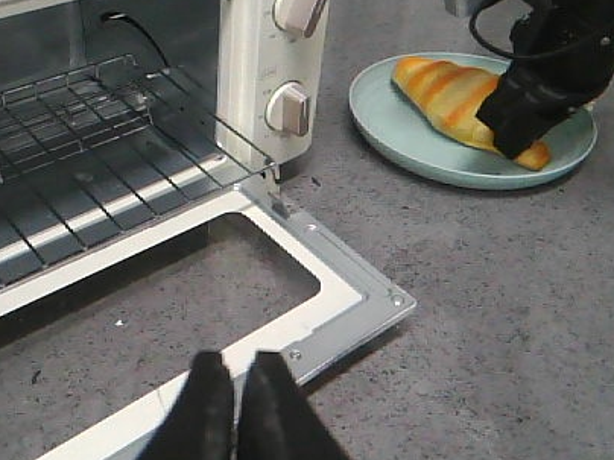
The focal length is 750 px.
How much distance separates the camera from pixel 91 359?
1.383ft

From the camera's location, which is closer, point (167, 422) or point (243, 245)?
point (167, 422)

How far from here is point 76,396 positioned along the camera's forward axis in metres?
0.401

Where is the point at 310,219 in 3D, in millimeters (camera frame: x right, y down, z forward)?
(2, -7, 480)

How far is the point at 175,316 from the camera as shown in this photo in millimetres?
454

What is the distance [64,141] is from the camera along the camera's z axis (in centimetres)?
52.6

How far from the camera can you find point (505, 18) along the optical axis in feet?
2.730

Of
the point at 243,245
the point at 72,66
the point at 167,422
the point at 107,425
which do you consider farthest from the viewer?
the point at 72,66

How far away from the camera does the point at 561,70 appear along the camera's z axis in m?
0.532

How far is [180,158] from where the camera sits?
51.3cm

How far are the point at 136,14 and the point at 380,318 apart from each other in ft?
0.913

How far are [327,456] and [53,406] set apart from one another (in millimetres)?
347

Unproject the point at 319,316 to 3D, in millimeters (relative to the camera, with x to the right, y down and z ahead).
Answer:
(7, 48, 425)

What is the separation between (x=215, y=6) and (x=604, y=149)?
1.175ft

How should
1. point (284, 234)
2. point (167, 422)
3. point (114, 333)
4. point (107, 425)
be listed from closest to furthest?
point (167, 422)
point (107, 425)
point (114, 333)
point (284, 234)

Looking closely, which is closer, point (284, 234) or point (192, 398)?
point (192, 398)

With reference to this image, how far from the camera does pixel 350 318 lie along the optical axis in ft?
1.395

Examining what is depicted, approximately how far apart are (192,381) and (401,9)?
2.585 feet

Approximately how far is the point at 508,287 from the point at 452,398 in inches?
4.20

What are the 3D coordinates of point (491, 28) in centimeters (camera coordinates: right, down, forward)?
(19.5, -21.6, 81.3)

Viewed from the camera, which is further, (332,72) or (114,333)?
(332,72)

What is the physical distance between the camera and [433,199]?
57.2 cm
